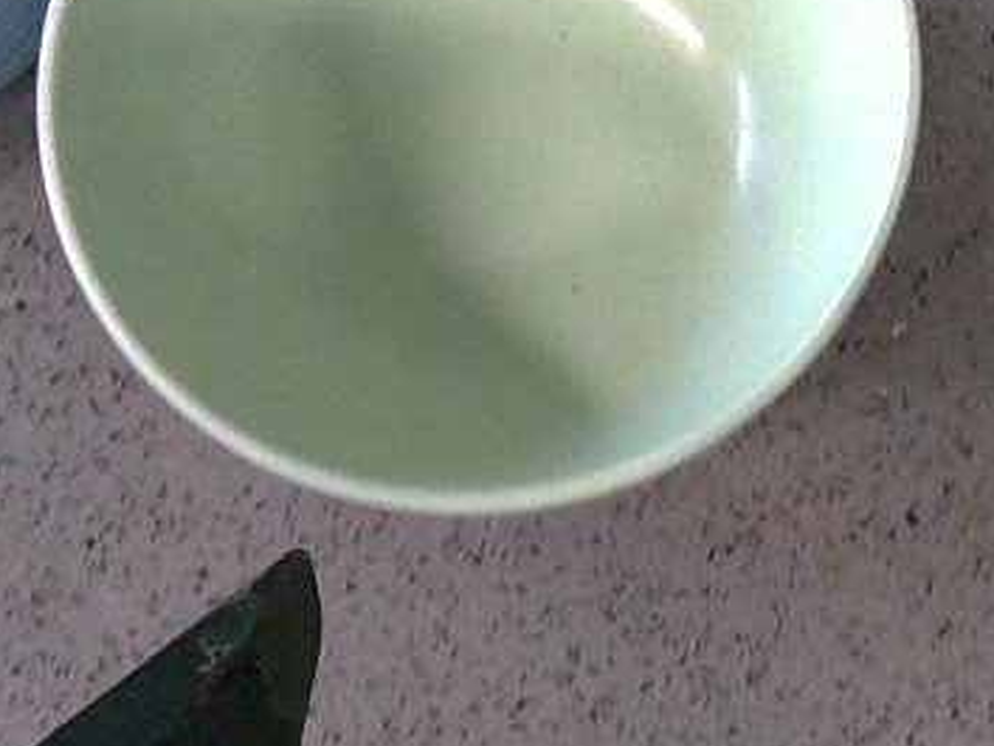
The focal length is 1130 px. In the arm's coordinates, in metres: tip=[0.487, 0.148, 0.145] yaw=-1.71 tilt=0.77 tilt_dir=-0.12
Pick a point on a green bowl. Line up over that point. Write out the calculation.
Green bowl: pixel (482, 35)
Where the gripper would land: (709, 596)
Error right in the picture: about -0.047 m
Error up in the picture: about 0.111 m
Picture right, in the arm's axes = (cos(yaw), sin(yaw)) = (cos(-1.71), sin(-1.71)) = (-0.139, -0.990)
Picture up, in the arm's axes = (-sin(yaw), cos(yaw)) = (0.990, -0.139)
Move = error right * picture right + error up * picture up = -0.047 * (-0.139, -0.990) + 0.111 * (0.990, -0.139) = (0.116, 0.031) m
New position = tip + move = (0.487, 0.148) + (0.116, 0.031) = (0.603, 0.179) m
Distance to move = sqrt(0.116^2 + 0.031^2) = 0.120 m
Lined up already (within 0.02 m)? 0.120 >= 0.02, so no
